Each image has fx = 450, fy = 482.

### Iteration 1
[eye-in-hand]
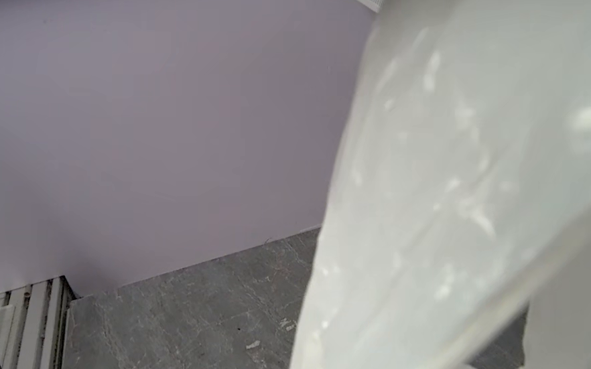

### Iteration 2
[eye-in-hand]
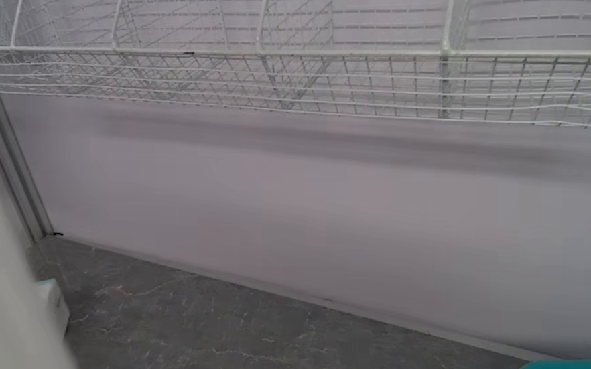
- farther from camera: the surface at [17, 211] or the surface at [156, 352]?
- I'd go with the surface at [17, 211].
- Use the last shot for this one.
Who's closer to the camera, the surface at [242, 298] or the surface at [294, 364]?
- The surface at [294, 364] is the nearer one.
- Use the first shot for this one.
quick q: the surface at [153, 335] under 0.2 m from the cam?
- no
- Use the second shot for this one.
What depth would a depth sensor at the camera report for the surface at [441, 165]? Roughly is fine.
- Depth: 0.45 m.
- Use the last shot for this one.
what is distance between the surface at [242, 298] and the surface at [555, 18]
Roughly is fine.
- Just about 0.41 m.
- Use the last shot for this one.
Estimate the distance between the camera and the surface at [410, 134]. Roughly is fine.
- It's 0.45 m away.
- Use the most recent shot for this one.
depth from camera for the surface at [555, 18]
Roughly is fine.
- That's 0.36 m.
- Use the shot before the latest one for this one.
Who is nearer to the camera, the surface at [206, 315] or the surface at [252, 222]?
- It looks like the surface at [206, 315] is nearer.
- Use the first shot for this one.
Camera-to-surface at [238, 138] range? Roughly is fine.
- I'd estimate 0.62 m.
